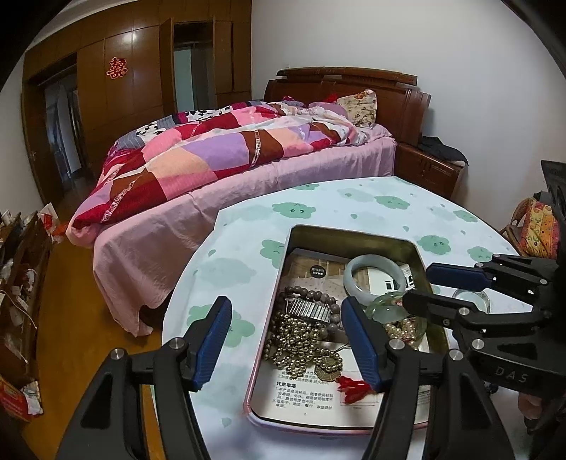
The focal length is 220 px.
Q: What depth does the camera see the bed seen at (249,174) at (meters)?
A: 0.828
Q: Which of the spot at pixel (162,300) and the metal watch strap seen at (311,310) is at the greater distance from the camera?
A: spot at pixel (162,300)
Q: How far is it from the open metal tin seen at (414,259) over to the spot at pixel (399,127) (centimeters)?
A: 168.5
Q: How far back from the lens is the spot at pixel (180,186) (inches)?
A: 26.8
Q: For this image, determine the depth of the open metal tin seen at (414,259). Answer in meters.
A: 0.217
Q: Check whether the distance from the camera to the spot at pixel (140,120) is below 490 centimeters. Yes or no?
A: Yes
